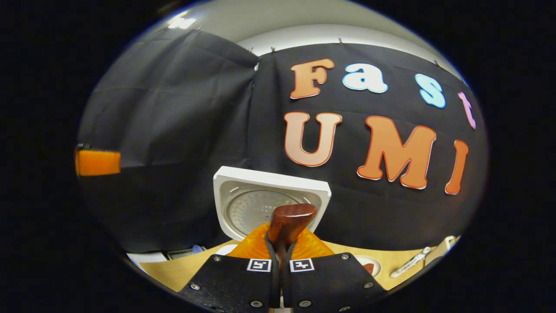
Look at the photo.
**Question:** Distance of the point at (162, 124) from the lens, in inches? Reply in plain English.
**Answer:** It's roughly 17.7 inches from the lens.

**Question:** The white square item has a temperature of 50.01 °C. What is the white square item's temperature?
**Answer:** 50.01 °C

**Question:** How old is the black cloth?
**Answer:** The photo can't show how old the black cloth is.

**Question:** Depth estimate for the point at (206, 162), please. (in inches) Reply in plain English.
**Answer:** It's roughly 27.3 inches from the lens.

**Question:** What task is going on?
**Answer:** The gripper seems to be handling a dark brown object near a white square item.

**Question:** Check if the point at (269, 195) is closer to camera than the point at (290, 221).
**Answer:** No

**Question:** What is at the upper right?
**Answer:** Colorful letters spelling "Fast UMI"

